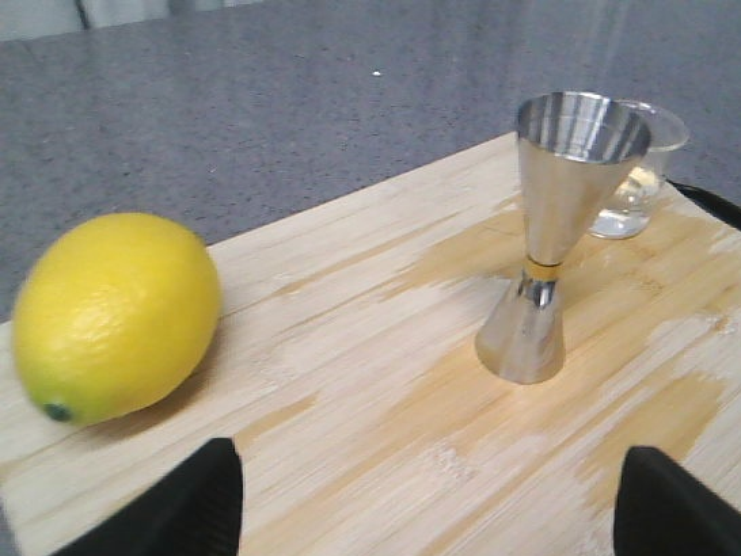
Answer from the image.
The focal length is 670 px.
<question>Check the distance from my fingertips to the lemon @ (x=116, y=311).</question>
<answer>The lemon @ (x=116, y=311) is 151 mm away.</answer>
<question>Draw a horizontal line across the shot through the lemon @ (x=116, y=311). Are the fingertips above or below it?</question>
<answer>The fingertips appear below the lemon @ (x=116, y=311) in the shot.</answer>
